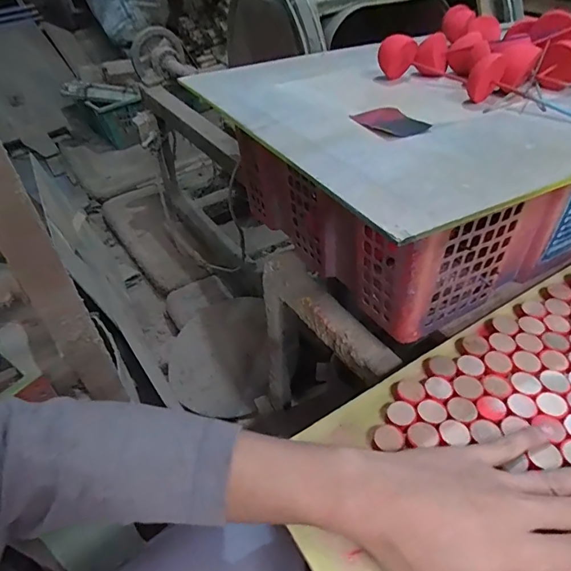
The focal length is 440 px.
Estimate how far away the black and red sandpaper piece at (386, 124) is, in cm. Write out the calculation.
Edges: (354, 115), (423, 133)
Real span ≈ 5.7 cm
Span in pixels = √((423 − 354)² + (133 − 115)²) = 71 px
Depth = focal length × real span / span in pixels = 440 × 5.7 / 71 = 35.3 cm
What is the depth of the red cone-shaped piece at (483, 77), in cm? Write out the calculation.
Edges: (498, 53), (473, 103)
Real span ≈ 4.7 cm
Span in pixels = √((498 − 473)² + (103 − 53)²) = 56 px
Depth = focal length × real span / span in pixels = 440 × 4.7 / 56 = 36.9 cm
